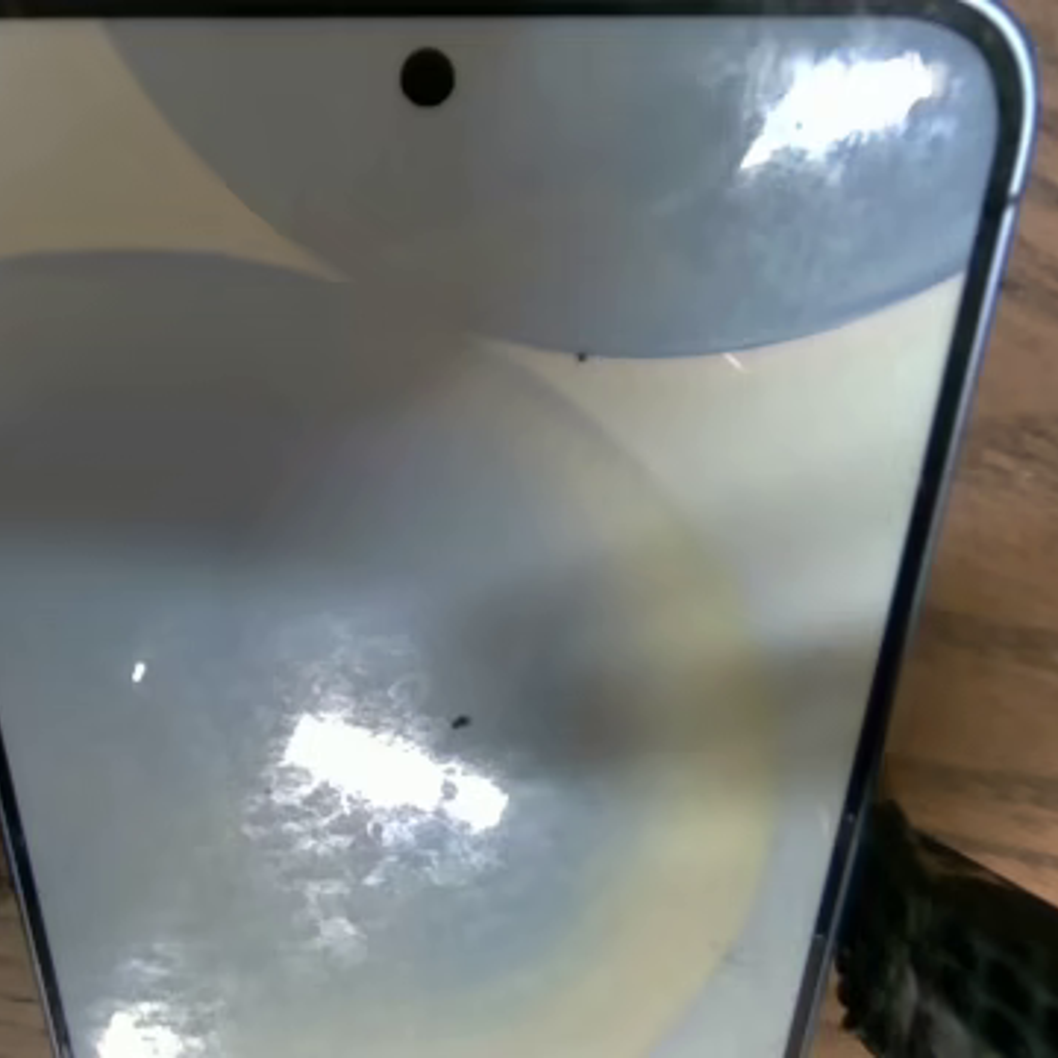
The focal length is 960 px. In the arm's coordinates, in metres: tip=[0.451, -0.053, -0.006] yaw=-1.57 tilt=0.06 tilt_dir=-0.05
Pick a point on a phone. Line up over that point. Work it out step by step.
Phone: pixel (445, 310)
Spot straight below the gripper: (407, 868)
Offset right in the picture: about 0.003 m
Offset up in the picture: about 0.057 m
Picture right, in the arm's axes = (cos(yaw), sin(yaw)) = (cos(-1.57), sin(-1.57)) = (0.001, -1.000)
Picture up, in the arm's axes = (-sin(yaw), cos(yaw)) = (1.000, 0.001)
Move = offset right * picture right + offset up * picture up = 0.003 * (0.001, -1.000) + 0.057 * (1.000, 0.001) = (0.057, -0.003) m
New position = tip + move = (0.451, -0.053) + (0.057, -0.003) = (0.508, -0.056) m
Distance to move = sqrt(0.057^2 + (-0.003)^2) = 0.057 m
Lined up before moving (within 0.02 m)? 0.057 >= 0.02, so no
